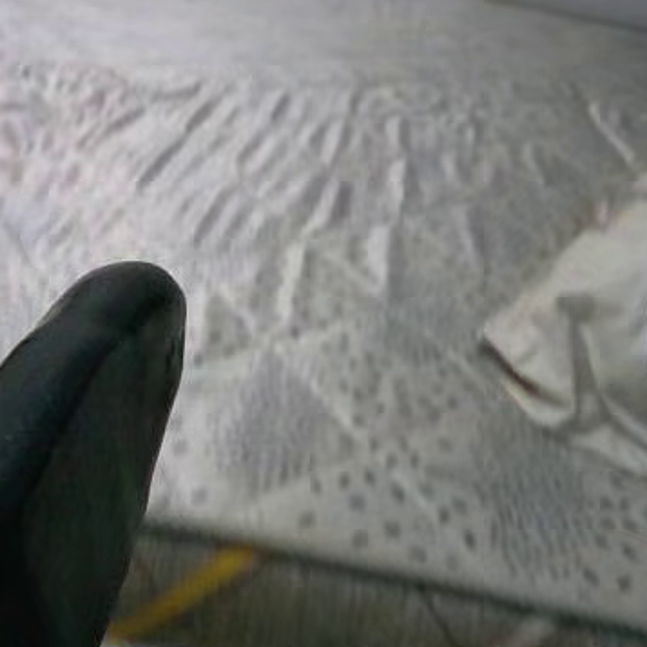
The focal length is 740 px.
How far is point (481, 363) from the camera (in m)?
0.483
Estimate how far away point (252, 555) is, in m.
0.341
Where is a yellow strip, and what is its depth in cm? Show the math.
Pixel: (178, 597)
Endpoints: (111, 641), (253, 547)
Apparent size = √((253 − 111)² + (641 − 547)²) = 170 px
True size ≈ 8.1 cm
Distance from the camera = focal length × true size ÷ apparent size = 740 × 8.1 ÷ 170 = 35.3 cm
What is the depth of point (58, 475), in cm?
6.3
